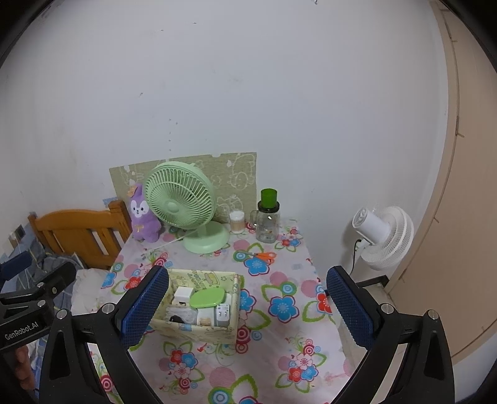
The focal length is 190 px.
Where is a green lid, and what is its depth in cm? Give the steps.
Location: (268, 195)
Edges: (269, 188), (269, 208)
Span in the image = 208 − 188 = 20 px
Real span ≈ 6.4 cm
Distance from the camera = focal length × real span ÷ span in the image = 190 × 6.4 ÷ 20 = 60.8 cm
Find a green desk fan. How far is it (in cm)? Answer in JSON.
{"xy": [178, 191], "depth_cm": 45.6}
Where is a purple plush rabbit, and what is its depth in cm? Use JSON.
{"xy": [145, 225], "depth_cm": 64.6}
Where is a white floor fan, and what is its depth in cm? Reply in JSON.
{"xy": [387, 230], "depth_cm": 62.4}
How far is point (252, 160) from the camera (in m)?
0.659
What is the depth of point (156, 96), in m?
0.502
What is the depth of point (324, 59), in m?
0.453
